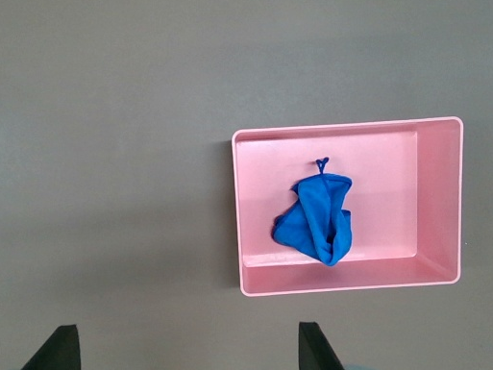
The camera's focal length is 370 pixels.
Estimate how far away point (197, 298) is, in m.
0.648
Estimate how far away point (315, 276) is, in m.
0.591
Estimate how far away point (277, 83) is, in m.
0.598
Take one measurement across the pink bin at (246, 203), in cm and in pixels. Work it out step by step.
True size ≈ 33.1 cm
Opposite edges: (236, 213), (460, 200)
Size in pixels = √((460 − 236)² + (213 − 200)²) = 224 px
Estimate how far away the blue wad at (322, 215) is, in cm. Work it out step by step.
True size ≈ 14.0 cm
Opposite edges: (302, 253), (343, 176)
Size in pixels = √((343 − 302)² + (253 − 176)²) = 87 px
Depth = focal length × true size ÷ size in pixels = 370 × 14.0 ÷ 87 = 59.5 cm
